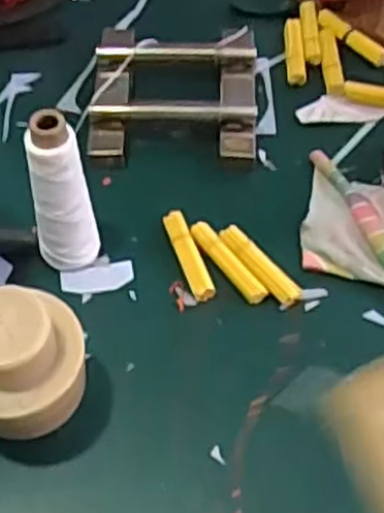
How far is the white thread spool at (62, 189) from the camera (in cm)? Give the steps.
Endpoints: (50, 108), (73, 270)
Actual span ≈ 14.6 cm
Span in pixels = √((73 − 50)² + (270 − 108)²) = 164 px
Focal length ≈ 760 px
Depth = focal length × actual span ÷ span in pixels = 760 × 14.6 ÷ 164 = 67.7 cm
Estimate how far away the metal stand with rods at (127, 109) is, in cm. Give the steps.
Endpoints: (88, 111), (258, 112)
Actual span ≈ 18.6 cm
Span in pixels = √((258 − 88)² + (112 − 111)²) = 170 px
Depth = focal length × actual span ÷ span in pixels = 760 × 18.6 ÷ 170 = 83.2 cm
